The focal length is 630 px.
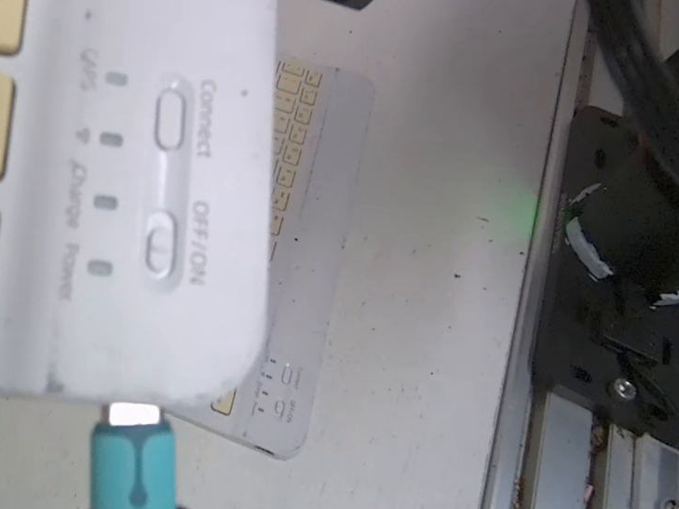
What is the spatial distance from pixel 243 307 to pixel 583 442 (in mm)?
306

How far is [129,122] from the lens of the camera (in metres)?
0.08

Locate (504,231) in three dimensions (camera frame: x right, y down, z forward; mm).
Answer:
(87, -15, 409)

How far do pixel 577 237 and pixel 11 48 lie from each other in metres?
0.36

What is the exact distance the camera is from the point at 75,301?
74 millimetres

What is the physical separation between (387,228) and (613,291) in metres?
0.12

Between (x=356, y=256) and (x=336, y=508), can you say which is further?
(x=356, y=256)

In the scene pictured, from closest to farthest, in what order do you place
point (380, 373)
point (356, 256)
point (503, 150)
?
point (380, 373) < point (356, 256) < point (503, 150)

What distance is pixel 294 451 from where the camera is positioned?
0.30 m

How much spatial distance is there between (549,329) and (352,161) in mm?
129

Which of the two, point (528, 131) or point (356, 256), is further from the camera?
point (528, 131)

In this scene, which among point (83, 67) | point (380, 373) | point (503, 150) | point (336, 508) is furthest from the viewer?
point (503, 150)

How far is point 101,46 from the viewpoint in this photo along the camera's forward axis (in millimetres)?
80

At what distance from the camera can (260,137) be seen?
9.0 centimetres

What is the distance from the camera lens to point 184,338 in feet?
0.27

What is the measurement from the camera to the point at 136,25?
83 mm

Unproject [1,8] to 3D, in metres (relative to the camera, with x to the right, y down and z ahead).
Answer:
(-0.045, -0.031, 0.073)

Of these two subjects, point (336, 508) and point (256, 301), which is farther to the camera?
point (336, 508)

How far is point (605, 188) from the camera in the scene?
393 mm

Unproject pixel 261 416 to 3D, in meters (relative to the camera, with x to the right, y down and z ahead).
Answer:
(-0.038, 0.070, 0.301)

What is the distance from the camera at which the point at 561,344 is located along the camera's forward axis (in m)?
0.37

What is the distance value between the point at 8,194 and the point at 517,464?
310 millimetres

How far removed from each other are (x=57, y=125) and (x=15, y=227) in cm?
1.4
